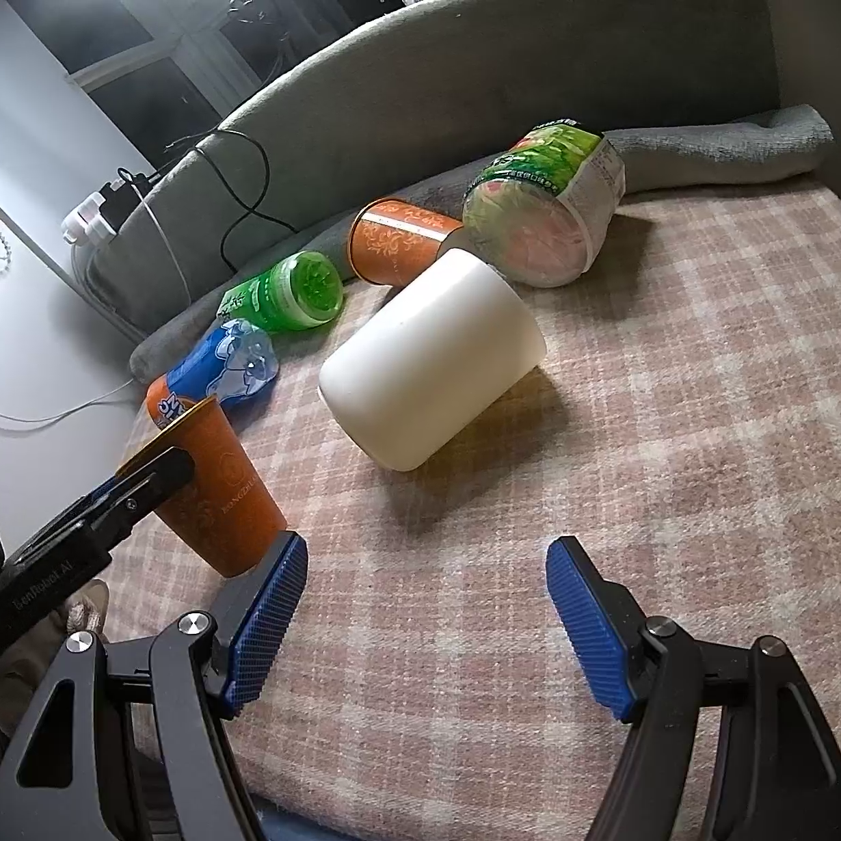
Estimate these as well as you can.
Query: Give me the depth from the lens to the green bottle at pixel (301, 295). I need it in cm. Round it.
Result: About 31 centimetres.
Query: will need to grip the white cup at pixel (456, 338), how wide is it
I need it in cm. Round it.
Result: About 7 centimetres.
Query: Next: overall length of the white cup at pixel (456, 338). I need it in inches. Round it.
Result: About 4 inches.
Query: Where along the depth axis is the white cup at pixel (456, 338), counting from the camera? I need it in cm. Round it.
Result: About 17 centimetres.
